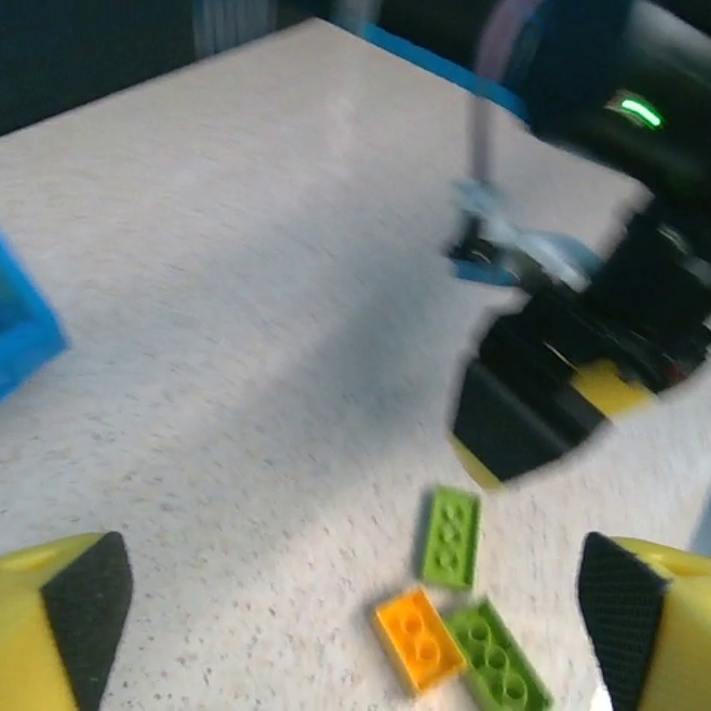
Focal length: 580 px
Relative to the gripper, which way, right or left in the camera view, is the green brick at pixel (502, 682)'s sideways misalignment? Right
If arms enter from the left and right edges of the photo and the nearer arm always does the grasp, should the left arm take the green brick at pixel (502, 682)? No
